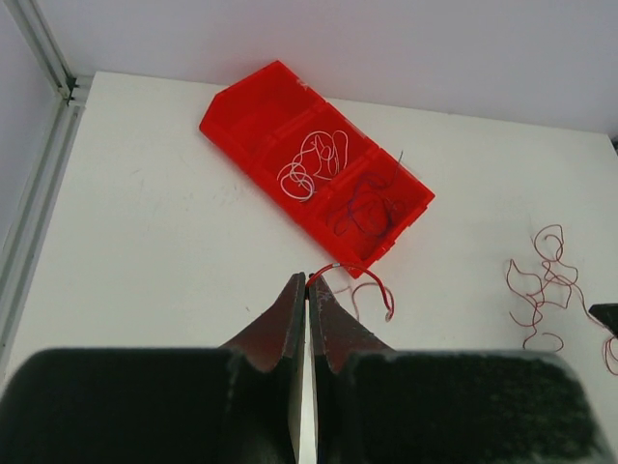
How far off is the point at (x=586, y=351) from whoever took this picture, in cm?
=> About 61.6 centimetres
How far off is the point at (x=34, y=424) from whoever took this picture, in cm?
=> About 3.0 centimetres
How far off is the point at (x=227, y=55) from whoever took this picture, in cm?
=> About 65.6 centimetres
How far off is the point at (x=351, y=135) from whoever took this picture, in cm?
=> About 63.2 centimetres
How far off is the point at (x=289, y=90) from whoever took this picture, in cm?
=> About 66.6 centimetres
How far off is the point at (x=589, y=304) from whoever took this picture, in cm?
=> About 65.6 centimetres
